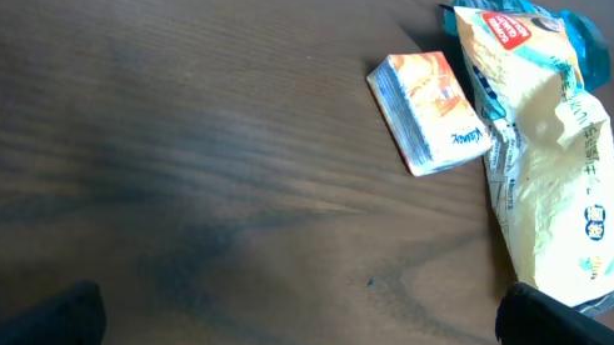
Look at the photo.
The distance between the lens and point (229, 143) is 20 centimeters.
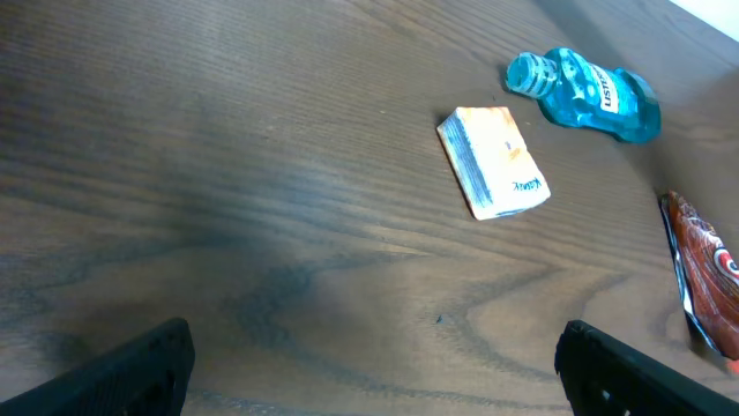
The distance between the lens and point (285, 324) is 17 centimeters.
